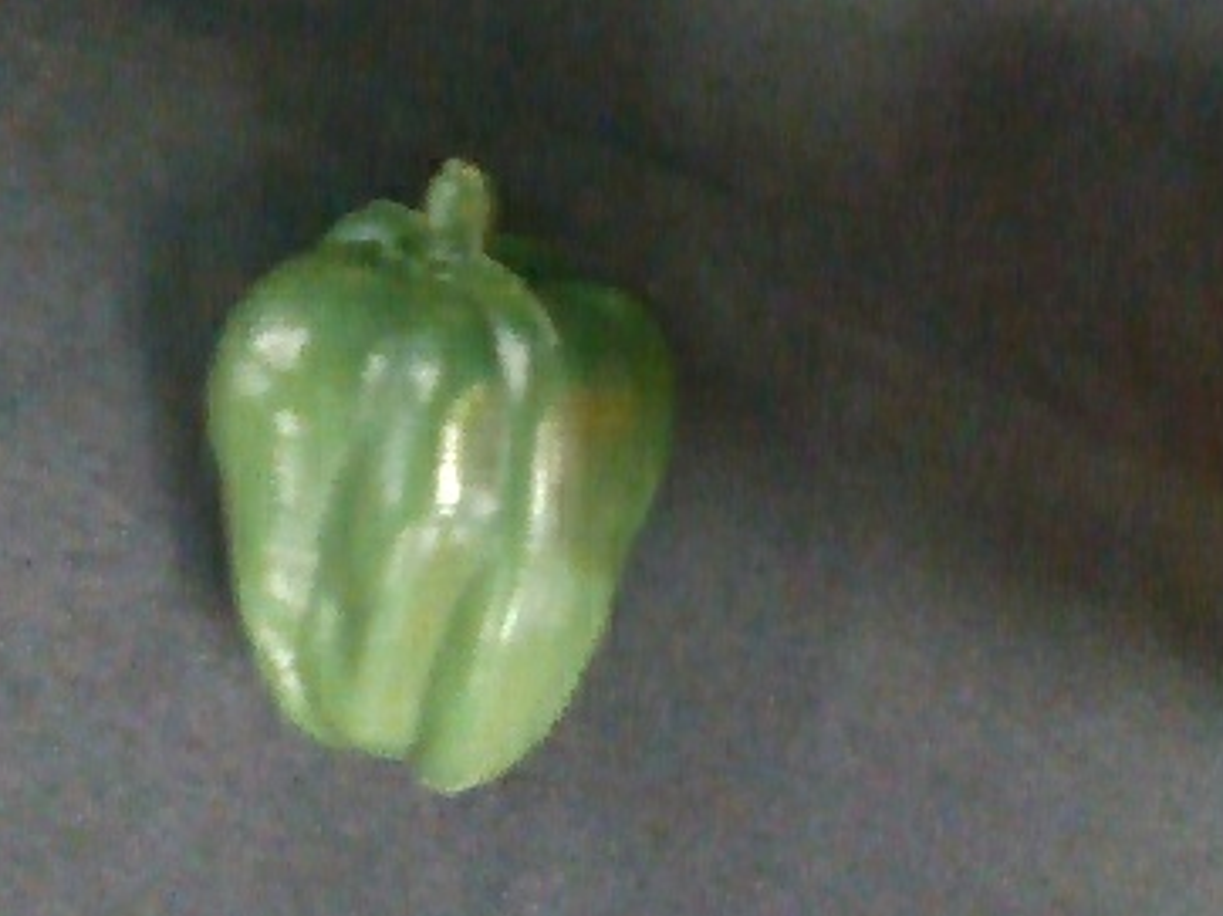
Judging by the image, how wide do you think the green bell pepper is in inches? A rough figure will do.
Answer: 2
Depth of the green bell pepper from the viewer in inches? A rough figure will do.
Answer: 8
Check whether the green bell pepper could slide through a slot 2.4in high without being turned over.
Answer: Yes.
